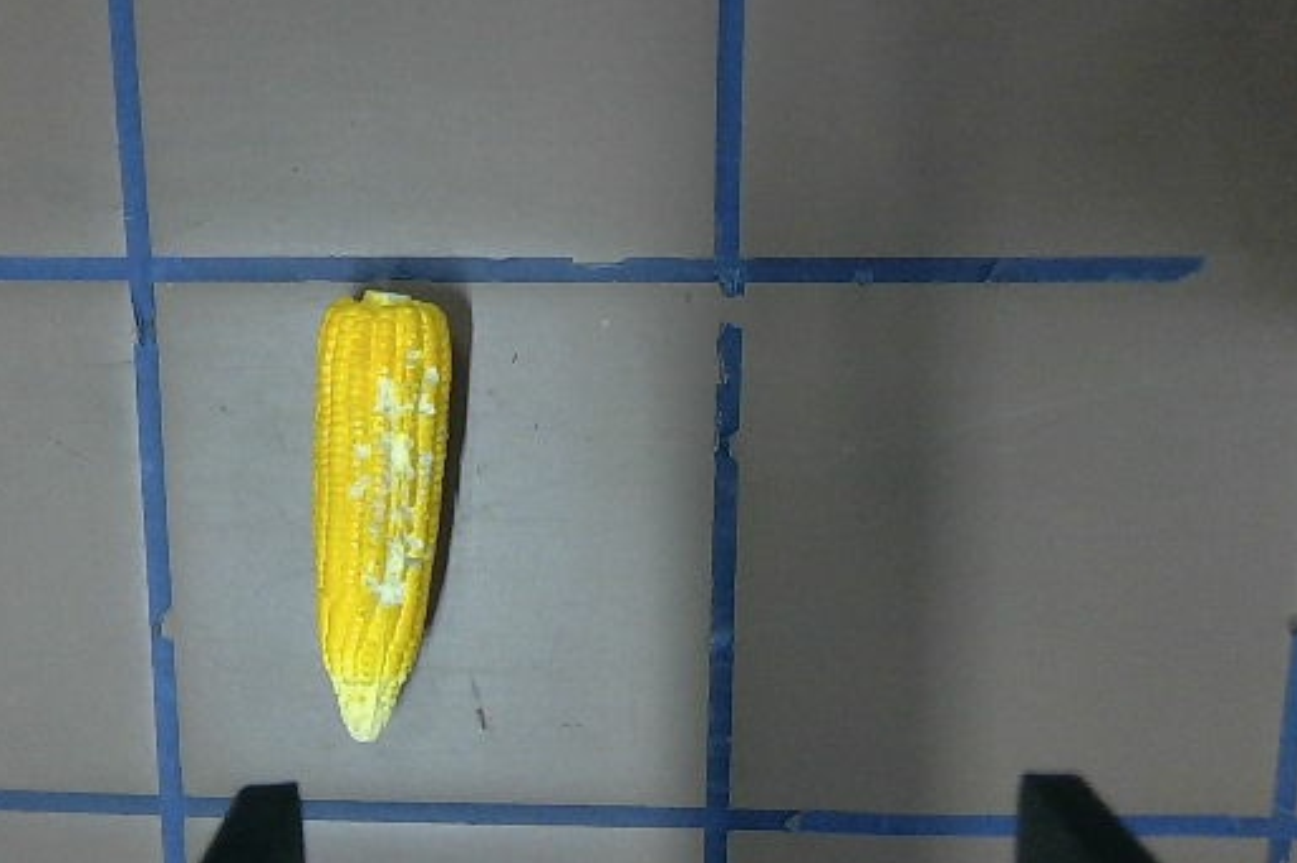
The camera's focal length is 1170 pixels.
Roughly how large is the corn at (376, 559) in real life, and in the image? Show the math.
True size ≈ 18.5 cm
Opposite edges: (370, 741), (387, 294)
Size in pixels = √((387 − 370)² + (741 − 294)²) = 447 px
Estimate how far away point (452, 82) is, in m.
0.458
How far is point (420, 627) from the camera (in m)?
0.470
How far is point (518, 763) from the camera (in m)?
0.510
